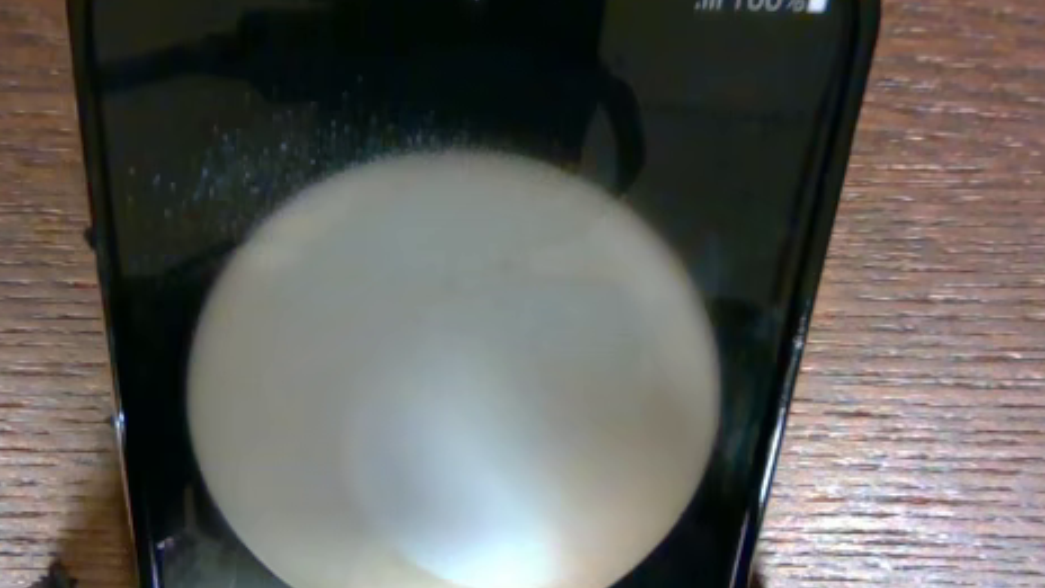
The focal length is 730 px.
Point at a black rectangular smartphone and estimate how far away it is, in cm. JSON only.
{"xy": [670, 79], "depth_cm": 7.1}
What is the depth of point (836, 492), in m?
0.090
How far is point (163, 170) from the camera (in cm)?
7.3
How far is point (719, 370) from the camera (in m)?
0.082
